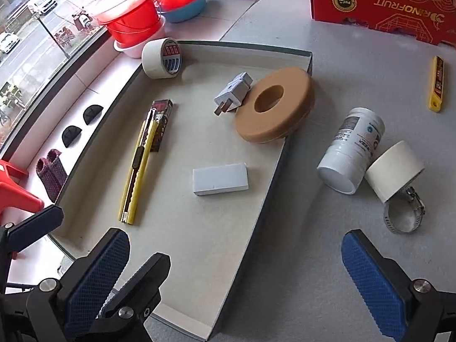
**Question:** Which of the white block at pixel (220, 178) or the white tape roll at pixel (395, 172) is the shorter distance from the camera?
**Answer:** The white tape roll.

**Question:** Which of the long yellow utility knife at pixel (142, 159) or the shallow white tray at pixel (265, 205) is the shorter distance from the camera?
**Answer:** The shallow white tray.

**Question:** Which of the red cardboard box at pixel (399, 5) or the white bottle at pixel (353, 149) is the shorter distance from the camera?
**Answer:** The white bottle.

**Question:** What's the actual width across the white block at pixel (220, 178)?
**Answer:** 25 millimetres.

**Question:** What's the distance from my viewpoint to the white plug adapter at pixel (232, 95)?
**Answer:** 245 millimetres.

